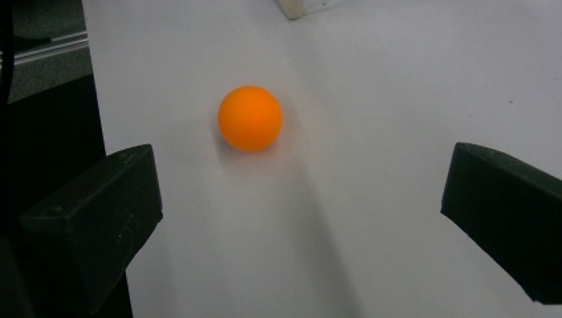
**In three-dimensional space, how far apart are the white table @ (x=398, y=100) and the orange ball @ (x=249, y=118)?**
Around 11.5 centimetres.

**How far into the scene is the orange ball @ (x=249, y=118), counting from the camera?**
Around 16.7 centimetres.

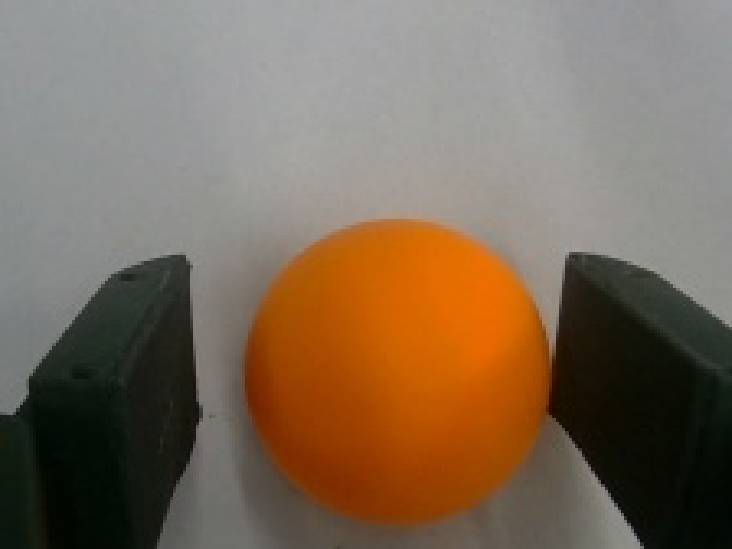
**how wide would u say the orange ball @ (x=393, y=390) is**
Around 3.8 centimetres.

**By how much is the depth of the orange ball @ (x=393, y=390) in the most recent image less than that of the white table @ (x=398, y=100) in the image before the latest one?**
12.8 centimetres.

